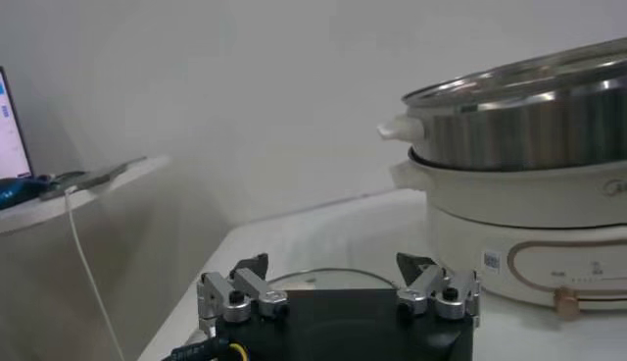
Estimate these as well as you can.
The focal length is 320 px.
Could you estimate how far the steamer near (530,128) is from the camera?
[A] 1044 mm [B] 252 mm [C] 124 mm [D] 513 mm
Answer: B
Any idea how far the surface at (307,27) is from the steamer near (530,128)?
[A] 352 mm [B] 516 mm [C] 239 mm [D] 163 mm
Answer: B
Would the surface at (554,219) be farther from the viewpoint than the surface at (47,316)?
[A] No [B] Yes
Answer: A
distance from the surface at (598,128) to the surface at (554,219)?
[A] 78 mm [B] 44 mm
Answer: A
